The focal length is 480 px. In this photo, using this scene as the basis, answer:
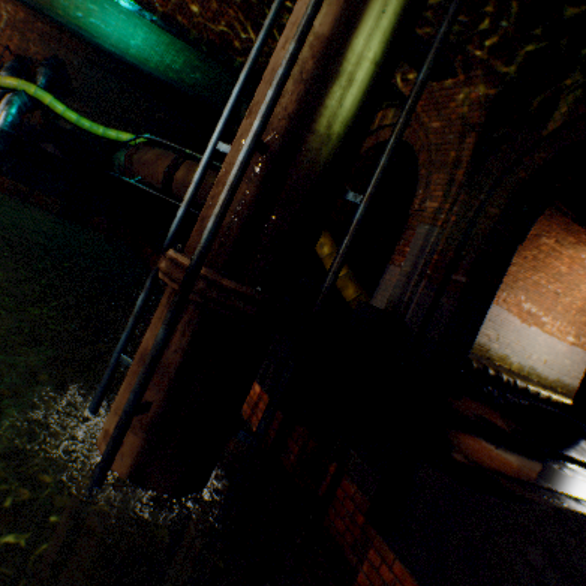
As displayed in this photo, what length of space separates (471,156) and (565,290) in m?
11.0

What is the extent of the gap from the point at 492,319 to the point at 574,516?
13682mm

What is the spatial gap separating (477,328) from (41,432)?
9316 mm

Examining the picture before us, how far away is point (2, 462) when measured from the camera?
9.38 m

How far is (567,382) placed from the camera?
17.9 meters

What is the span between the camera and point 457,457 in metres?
5.04

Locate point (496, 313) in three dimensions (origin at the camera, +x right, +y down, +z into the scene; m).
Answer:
(6.36, 0.53, 15.61)

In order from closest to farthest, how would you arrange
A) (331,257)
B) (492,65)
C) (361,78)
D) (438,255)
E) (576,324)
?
(361,78) → (492,65) → (438,255) → (331,257) → (576,324)

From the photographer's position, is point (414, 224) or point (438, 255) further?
point (414, 224)

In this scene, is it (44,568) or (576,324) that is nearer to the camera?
(44,568)

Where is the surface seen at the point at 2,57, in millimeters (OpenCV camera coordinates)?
(-9987, -8126, 15155)

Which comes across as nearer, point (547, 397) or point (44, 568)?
point (44, 568)

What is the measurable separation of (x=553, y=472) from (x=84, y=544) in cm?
552

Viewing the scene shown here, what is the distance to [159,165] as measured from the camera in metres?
9.79

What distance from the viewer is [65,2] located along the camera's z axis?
1194cm

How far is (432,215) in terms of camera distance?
303 inches

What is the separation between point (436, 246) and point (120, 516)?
574cm

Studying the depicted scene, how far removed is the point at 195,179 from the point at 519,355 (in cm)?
1510

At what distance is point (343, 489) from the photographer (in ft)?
15.4

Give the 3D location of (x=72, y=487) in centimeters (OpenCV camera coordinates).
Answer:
(-414, 356, 916)

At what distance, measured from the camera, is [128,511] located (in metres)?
3.77

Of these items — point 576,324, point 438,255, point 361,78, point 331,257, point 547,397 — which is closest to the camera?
point 361,78

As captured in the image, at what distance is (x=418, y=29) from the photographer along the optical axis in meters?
6.34
